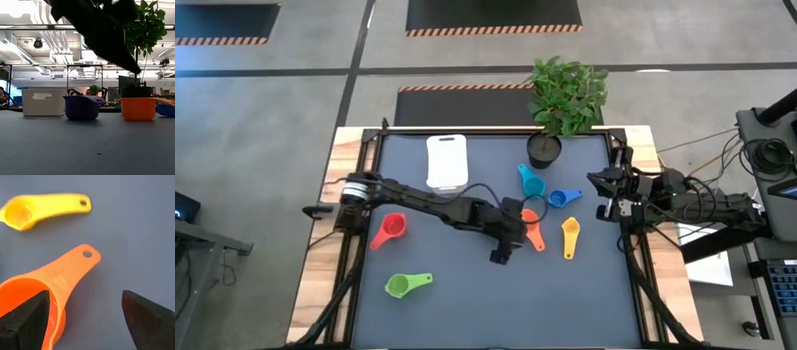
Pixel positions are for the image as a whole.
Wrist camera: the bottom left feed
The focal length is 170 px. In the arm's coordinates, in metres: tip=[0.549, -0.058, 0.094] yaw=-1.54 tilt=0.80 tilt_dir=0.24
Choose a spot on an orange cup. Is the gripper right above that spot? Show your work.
Orange cup: pixel (17, 296)
Spot straight below the gripper: (96, 316)
Gap right in the image: about -0.074 m
Gap up in the image: about 0.016 m
Image right, in the arm's axes = (cos(yaw), sin(yaw)) = (cos(-1.54), sin(-1.54)) = (0.031, -1.000)
Image up, in the arm's axes = (-sin(yaw), cos(yaw)) = (1.000, 0.031)
Move = gap right * image right + gap up * image up = -0.074 * (0.031, -1.000) + 0.016 * (1.000, 0.031) = (0.014, 0.074) m
Goal = tip + move = (0.549, -0.058) + (0.014, 0.074) = (0.563, 0.016) m
Distance to move = sqrt(0.014^2 + 0.074^2) = 0.075 m
Lined up (within 0.02 m)? 0.075 >= 0.02, so no
